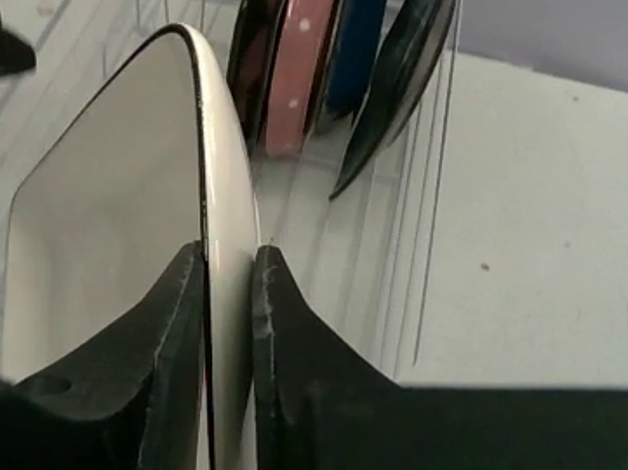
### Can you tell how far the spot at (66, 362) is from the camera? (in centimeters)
8.3 centimeters

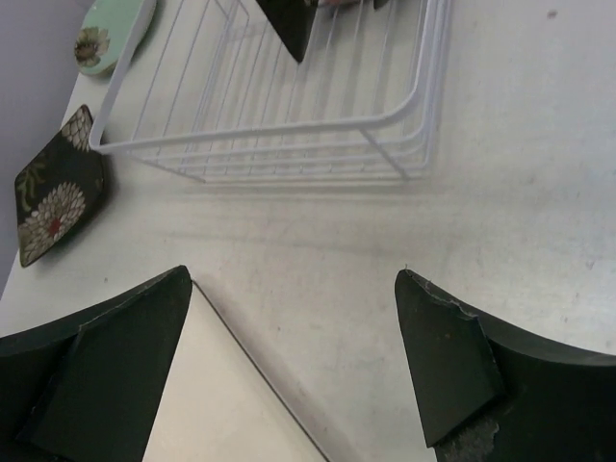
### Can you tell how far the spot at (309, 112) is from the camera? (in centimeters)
38.2 centimeters

